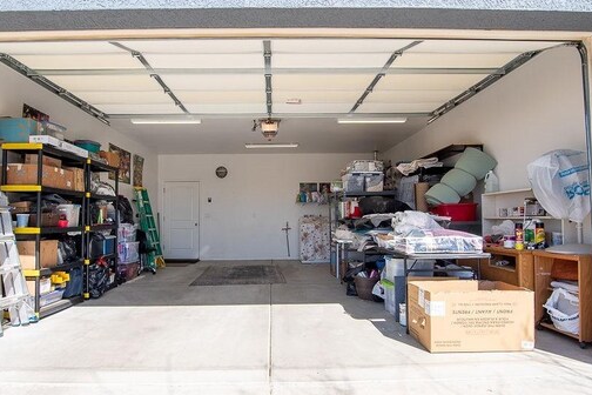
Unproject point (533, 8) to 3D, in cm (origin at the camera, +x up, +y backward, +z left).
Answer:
(123, -250, -155)

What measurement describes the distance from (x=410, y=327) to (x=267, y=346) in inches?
51.6

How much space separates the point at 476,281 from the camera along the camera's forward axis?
3.38 meters

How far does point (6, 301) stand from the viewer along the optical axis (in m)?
3.27

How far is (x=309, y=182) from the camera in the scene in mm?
9883

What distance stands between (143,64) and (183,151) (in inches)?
227

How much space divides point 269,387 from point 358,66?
313 centimetres

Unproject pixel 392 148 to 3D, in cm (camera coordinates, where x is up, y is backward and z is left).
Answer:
(117, -894, -233)

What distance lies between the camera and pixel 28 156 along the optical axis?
3.92m

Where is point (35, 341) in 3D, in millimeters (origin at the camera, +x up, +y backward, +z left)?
(-1271, -3041, 2300)

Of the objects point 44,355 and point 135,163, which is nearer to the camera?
point 44,355

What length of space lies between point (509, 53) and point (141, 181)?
747cm

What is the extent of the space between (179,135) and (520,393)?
706cm

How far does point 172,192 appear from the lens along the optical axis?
970 centimetres

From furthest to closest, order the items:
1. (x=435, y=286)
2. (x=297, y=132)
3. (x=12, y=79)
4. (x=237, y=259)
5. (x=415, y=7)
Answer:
1. (x=237, y=259)
2. (x=297, y=132)
3. (x=12, y=79)
4. (x=435, y=286)
5. (x=415, y=7)

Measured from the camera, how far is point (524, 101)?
4263 mm

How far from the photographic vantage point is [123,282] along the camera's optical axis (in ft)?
19.5

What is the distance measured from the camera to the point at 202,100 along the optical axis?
16.0 ft

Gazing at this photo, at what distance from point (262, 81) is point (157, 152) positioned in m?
6.06

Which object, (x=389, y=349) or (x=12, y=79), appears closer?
(x=389, y=349)

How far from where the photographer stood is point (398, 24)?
8.58 feet

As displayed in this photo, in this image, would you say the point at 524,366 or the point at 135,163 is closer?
the point at 524,366

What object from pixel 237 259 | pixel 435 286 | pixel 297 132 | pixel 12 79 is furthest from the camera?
pixel 237 259
